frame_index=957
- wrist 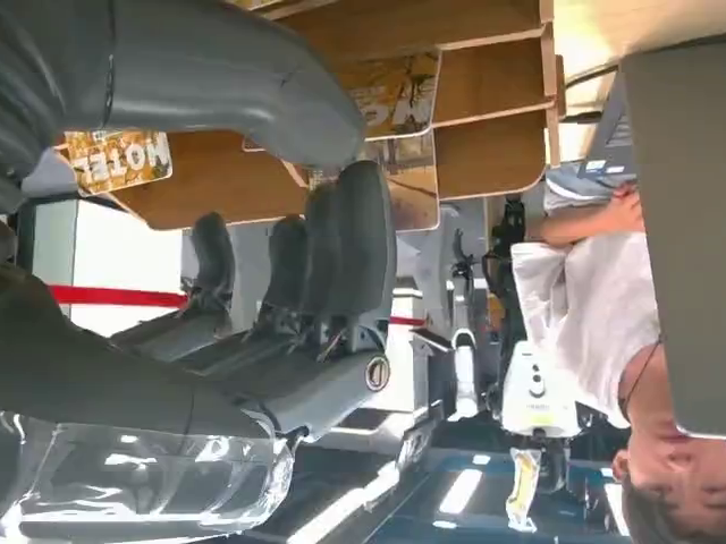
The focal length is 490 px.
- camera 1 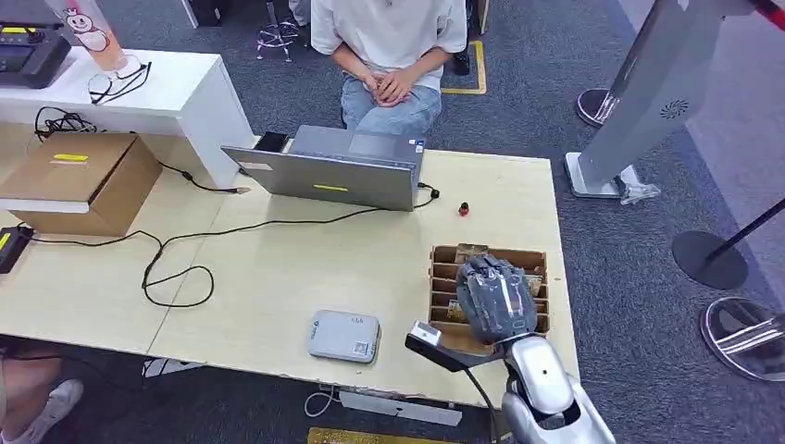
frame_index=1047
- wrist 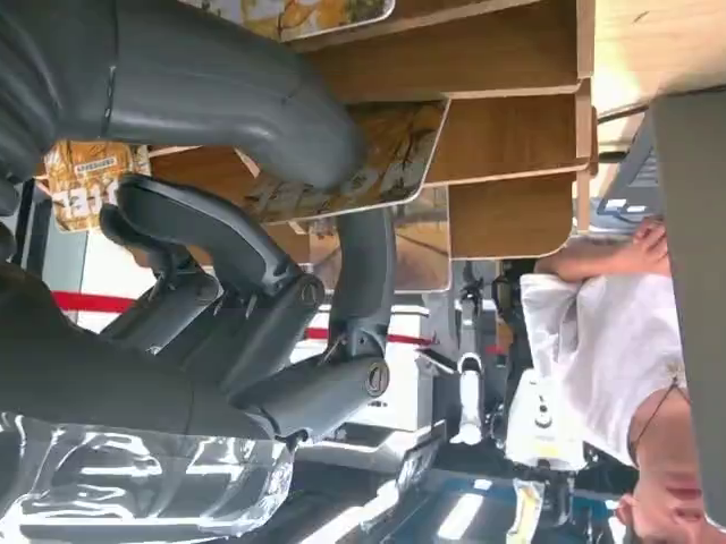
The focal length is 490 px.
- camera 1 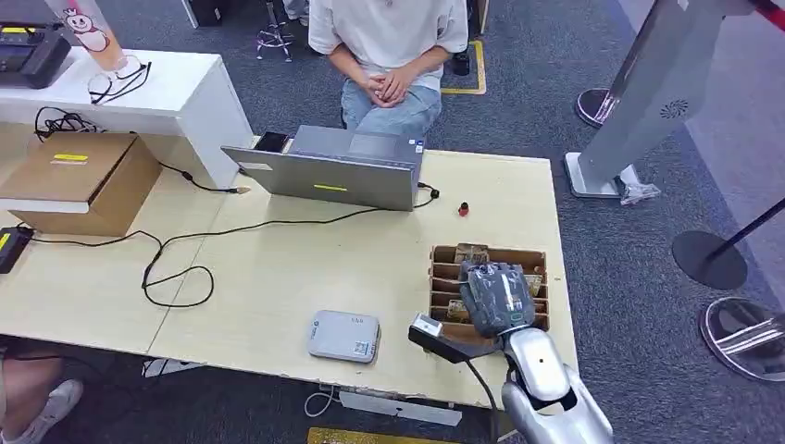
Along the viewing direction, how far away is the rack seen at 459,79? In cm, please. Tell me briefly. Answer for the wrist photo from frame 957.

Close to 17.1 centimeters.

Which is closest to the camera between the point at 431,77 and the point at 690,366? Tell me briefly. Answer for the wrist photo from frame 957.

The closer one is the point at 431,77.

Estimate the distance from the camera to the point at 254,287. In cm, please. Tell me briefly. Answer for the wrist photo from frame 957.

Looks like 137.0 centimeters.

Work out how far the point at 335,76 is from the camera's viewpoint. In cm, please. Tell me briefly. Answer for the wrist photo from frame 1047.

It's 14.3 centimeters away.

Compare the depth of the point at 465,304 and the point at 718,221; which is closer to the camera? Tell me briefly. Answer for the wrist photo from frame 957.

I'd say the point at 718,221.

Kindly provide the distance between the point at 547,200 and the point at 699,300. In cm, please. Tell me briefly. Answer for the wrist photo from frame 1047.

My estimate is 14.4 centimeters.

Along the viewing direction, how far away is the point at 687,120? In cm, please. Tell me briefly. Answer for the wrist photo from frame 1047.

Its depth is about 30.9 centimeters.

